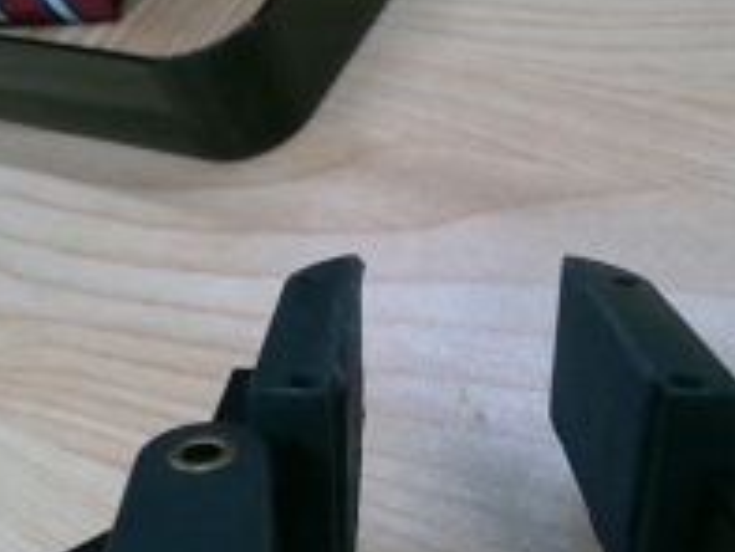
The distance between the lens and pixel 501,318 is 5.6 inches.
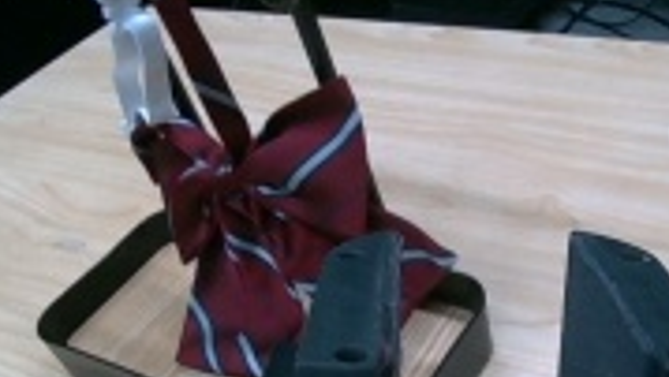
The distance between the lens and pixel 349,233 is 11.5 inches.
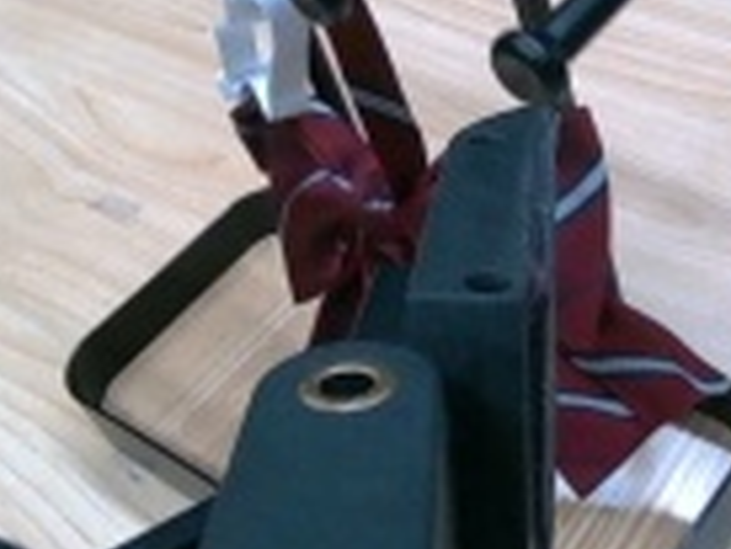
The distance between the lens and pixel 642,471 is 12.6 inches.
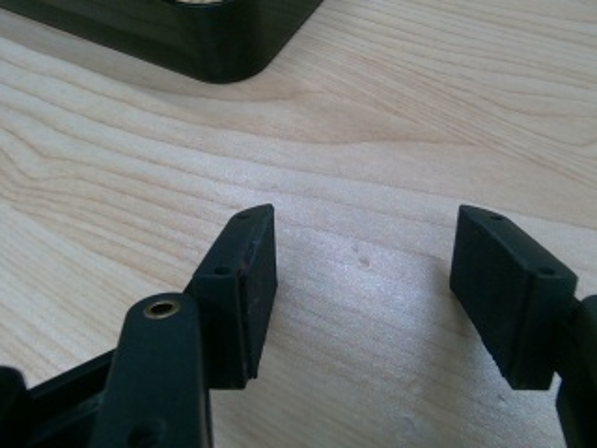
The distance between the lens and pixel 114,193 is 5.1 inches.
